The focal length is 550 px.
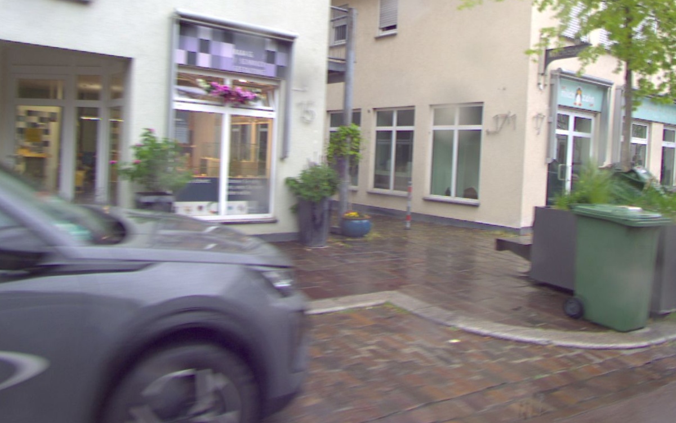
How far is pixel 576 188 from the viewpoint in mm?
6330

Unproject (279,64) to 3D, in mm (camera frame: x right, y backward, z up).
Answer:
(-882, -8102, 2110)

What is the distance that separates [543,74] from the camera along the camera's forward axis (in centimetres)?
1088

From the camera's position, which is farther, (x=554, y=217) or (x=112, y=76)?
(x=112, y=76)

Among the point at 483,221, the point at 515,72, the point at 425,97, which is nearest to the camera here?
the point at 515,72

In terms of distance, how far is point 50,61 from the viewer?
782cm

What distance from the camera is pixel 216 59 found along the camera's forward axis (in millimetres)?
7474

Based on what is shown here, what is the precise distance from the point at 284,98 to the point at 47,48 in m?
3.25

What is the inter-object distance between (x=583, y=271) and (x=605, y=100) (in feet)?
27.5

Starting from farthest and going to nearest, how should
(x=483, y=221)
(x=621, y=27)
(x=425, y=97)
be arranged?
(x=425, y=97)
(x=483, y=221)
(x=621, y=27)

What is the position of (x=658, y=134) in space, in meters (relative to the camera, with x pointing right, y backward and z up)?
(8.27, -14.52, 1.92)

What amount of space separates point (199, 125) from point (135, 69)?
4.39 metres

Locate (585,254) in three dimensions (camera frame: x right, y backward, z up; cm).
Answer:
(230, -529, -37)

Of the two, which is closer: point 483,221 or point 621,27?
point 621,27

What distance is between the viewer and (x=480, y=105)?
11.3 m

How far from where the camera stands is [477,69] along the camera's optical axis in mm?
11308

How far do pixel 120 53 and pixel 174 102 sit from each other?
36.4 inches

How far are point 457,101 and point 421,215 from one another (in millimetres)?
2551

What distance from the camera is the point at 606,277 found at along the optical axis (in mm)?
5137

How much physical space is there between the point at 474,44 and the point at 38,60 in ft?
26.6

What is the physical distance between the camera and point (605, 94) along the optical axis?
12260mm

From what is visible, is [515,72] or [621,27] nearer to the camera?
[621,27]

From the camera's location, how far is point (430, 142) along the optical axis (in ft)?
41.2
